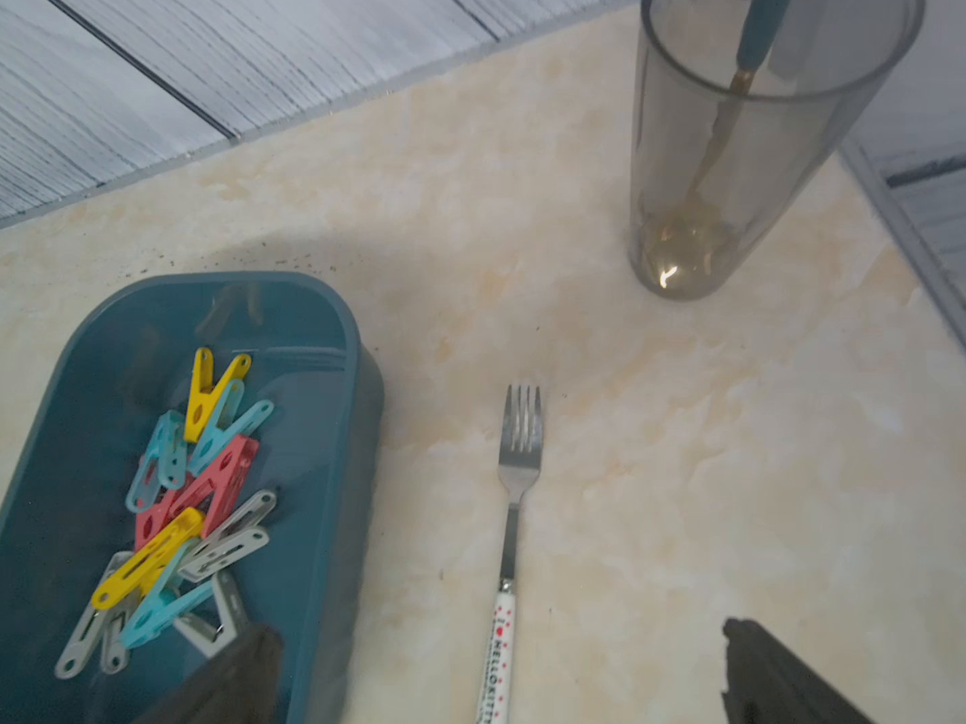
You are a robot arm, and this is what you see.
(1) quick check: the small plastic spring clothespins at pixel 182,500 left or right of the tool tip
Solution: Left
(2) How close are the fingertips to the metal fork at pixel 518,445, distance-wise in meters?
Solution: 0.154 m
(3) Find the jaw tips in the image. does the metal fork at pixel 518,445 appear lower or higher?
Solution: Higher
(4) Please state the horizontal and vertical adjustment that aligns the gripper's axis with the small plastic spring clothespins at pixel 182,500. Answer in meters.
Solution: Left by 0.188 m; down by 0.096 m
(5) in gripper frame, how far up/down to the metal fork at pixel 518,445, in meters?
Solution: Down by 0.062 m
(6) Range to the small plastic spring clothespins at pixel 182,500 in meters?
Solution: 0.262 m
